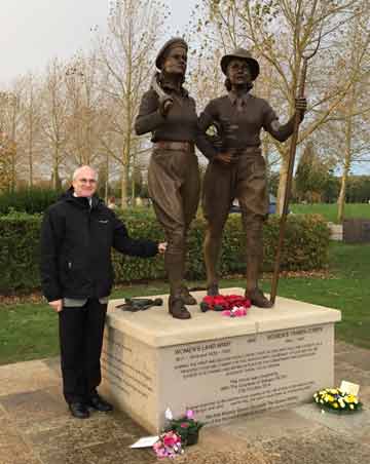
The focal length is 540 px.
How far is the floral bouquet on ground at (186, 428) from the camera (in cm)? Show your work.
Endpoints: (167, 420), (197, 443)
Actual size ≈ 26.7 cm
Size in pixels = √((197 − 167)² + (443 − 420)²) = 38 px
Depth = focal length × actual size / size in pixels = 540 × 26.7 / 38 = 379.4 cm
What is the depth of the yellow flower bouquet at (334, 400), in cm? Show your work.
Endpoints: (313, 395), (361, 405)
Actual size ≈ 41.0 cm
Size in pixels = √((361 − 313)² + (405 − 395)²) = 49 px
Depth = focal length × actual size / size in pixels = 540 × 41.0 / 49 = 451.8 cm
